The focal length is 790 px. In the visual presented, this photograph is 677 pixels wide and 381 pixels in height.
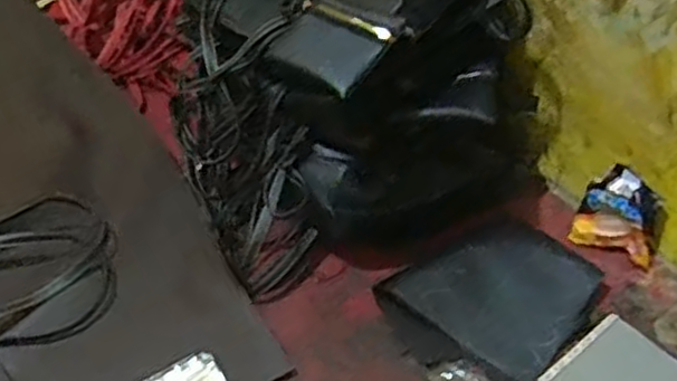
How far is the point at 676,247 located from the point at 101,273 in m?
0.705

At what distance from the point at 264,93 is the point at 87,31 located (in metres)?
0.607

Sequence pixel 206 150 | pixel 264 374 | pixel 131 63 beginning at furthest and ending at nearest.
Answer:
pixel 131 63
pixel 206 150
pixel 264 374

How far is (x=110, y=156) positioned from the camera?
1114mm

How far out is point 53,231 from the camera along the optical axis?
1014mm

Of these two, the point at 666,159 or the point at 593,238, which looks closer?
the point at 666,159

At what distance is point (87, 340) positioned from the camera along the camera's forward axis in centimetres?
91.9

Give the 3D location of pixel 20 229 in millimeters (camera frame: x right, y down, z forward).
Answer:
(-415, 51, 1018)

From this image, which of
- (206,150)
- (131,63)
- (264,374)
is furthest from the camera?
(131,63)

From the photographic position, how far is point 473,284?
0.912m

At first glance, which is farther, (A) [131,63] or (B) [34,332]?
(A) [131,63]

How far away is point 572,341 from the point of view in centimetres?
88.5

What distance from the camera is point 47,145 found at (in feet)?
3.882

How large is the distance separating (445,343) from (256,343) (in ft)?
0.708

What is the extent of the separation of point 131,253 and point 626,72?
63.2cm

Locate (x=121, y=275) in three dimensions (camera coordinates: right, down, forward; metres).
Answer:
(-0.269, 0.105, 0.967)

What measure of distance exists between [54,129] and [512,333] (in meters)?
0.759

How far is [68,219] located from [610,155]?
702 millimetres

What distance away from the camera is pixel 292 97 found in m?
0.918

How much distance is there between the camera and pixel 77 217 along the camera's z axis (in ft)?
3.358

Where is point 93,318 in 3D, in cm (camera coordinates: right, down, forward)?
(-29.3, 15.4, 93.5)

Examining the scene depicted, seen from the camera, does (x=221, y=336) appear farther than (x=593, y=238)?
No

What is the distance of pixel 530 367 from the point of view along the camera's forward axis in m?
0.871
